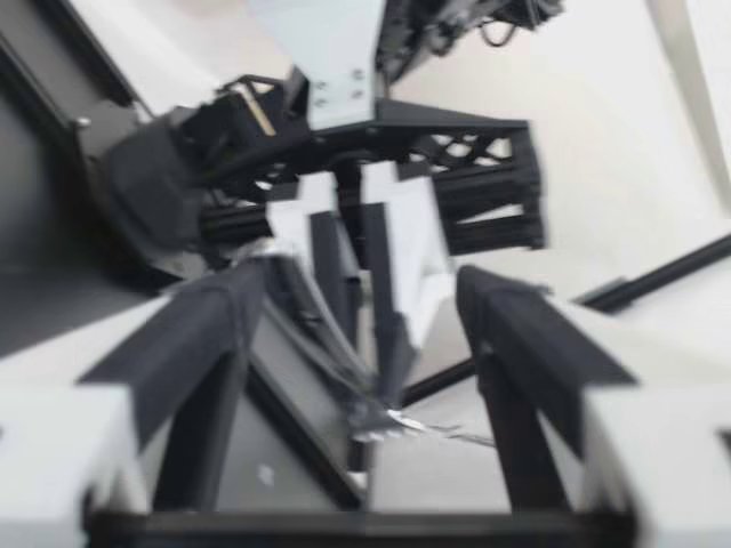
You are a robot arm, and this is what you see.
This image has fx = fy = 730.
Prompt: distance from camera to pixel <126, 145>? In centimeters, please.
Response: 65 cm

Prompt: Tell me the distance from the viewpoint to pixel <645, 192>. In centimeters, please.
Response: 93 cm

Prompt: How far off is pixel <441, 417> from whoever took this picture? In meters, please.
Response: 0.95 m

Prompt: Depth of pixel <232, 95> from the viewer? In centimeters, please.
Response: 66 cm

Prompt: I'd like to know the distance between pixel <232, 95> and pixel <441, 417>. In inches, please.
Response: 20 in

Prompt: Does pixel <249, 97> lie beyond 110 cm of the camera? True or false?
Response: false

